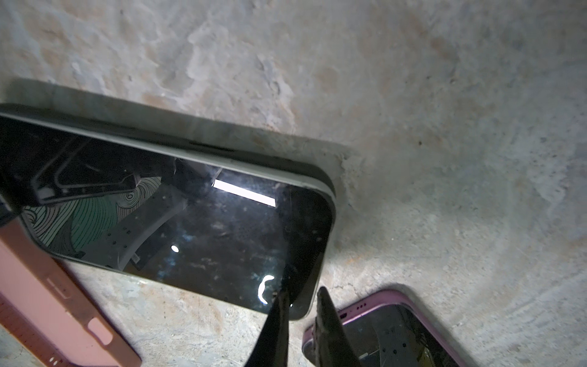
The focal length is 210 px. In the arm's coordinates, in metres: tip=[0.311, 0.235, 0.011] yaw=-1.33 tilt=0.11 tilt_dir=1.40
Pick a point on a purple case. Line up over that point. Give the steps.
Purple case: pixel (386, 297)
Spot straight below the gripper: (300, 287)
Error right in the picture ≈ 0.043 m
Error up in the picture ≈ -0.010 m
Picture right, in the arm's axes = (cos(yaw), sin(yaw)) = (cos(-1.33), sin(-1.33)) = (0.238, -0.971)
Picture up, in the arm's axes = (-sin(yaw), cos(yaw)) = (0.971, 0.238)
Move = error right × picture right + error up × picture up = 0.043 × (0.238, -0.971) + (-0.010) × (0.971, 0.238) = (0.001, -0.044) m
Goal = tip + move = (0.311, 0.235) + (0.001, -0.044) = (0.312, 0.191) m
Length of the move = √(0.001² + (-0.044)²) = 0.044 m
Lined up before the move (within 0.02 m)? 0.044 ≥ 0.02, so no
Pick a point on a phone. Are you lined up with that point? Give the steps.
Phone: pixel (211, 220)
Spot straight below the gripper: (300, 287)
Error right in the picture ≈ -0.041 m
Error up in the picture ≈ 0.032 m
Picture right, in the arm's axes = (cos(yaw), sin(yaw)) = (cos(-1.33), sin(-1.33)) = (0.238, -0.971)
Picture up, in the arm's axes = (-sin(yaw), cos(yaw)) = (0.971, 0.238)
Move = error right × picture right + error up × picture up = -0.041 × (0.238, -0.971) + 0.032 × (0.971, 0.238) = (0.021, 0.047) m
Goal = tip + move = (0.311, 0.235) + (0.021, 0.047) = (0.332, 0.282) m
Length of the move = √(0.021² + 0.047²) = 0.051 m
Lined up (within 0.02 m)? 0.051 ≥ 0.02, so no
